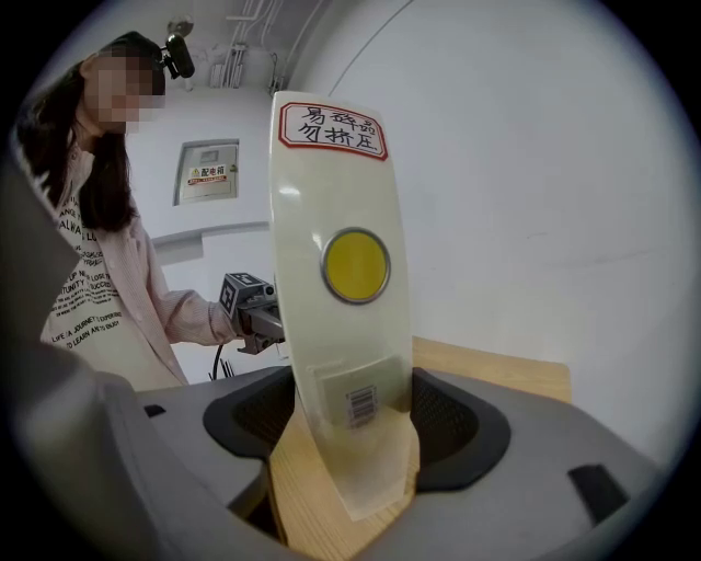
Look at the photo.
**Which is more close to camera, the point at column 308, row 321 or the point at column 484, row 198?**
the point at column 308, row 321

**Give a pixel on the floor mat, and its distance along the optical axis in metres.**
no floor mat visible

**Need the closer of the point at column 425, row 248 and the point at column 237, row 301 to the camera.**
the point at column 237, row 301

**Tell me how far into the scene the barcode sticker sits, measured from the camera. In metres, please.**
0.068m

